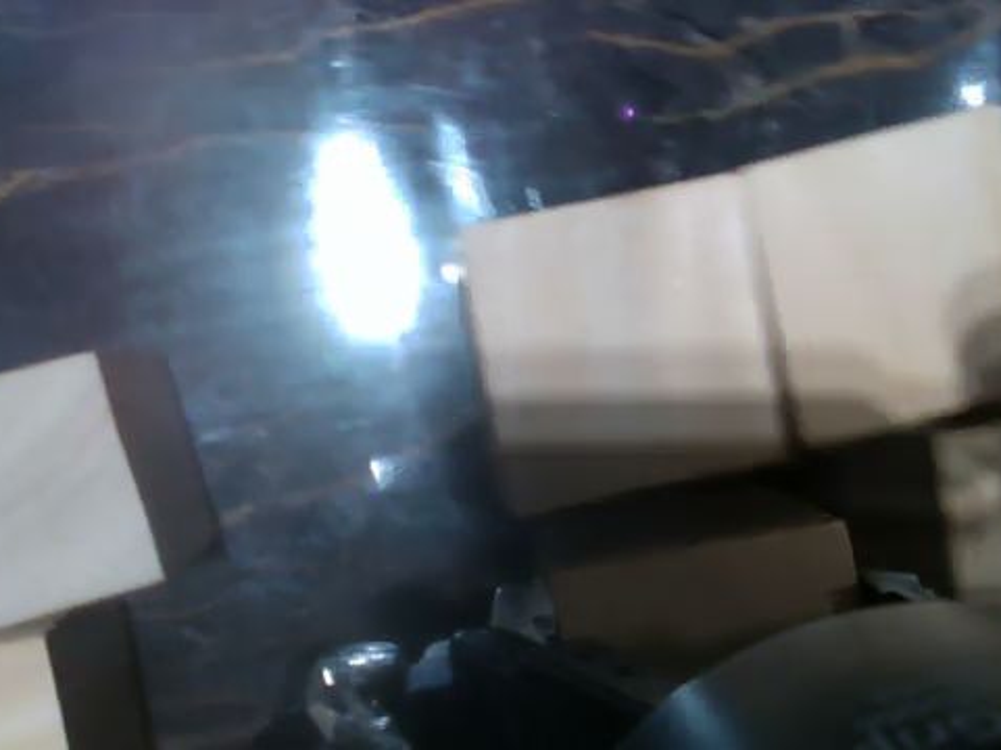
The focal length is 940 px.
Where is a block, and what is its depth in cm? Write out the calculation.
Position in the image: (34, 478)
Edge pixels: (3, 373), (72, 606)
Size in pixels = sqrt((72 - 3)^2 + (606 - 373)^2) = 243 px
Real size: about 4.8 cm
Distance = focal length * real size / size in pixels = 940 * 4.8 / 243 = 18.6 cm
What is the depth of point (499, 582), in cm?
24.7
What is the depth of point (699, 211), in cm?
18.9
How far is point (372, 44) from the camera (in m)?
0.237
